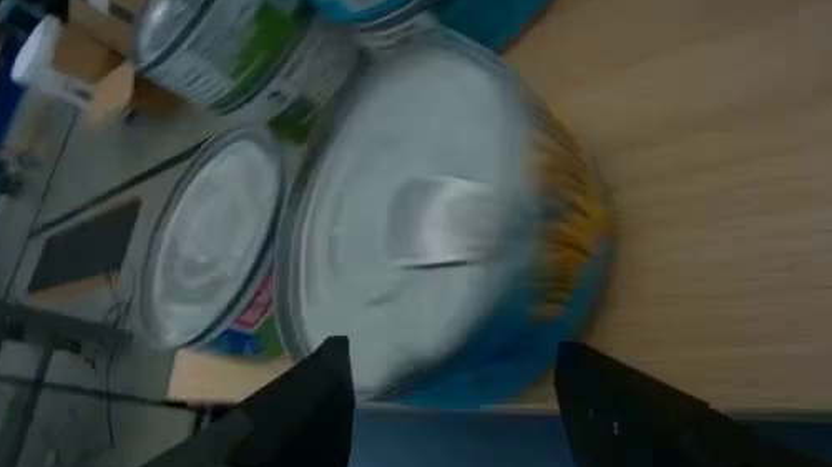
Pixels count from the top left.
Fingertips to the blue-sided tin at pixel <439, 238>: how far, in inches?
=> 1 inch
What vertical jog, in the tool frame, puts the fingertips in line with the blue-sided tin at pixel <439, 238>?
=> up by 2.3 cm
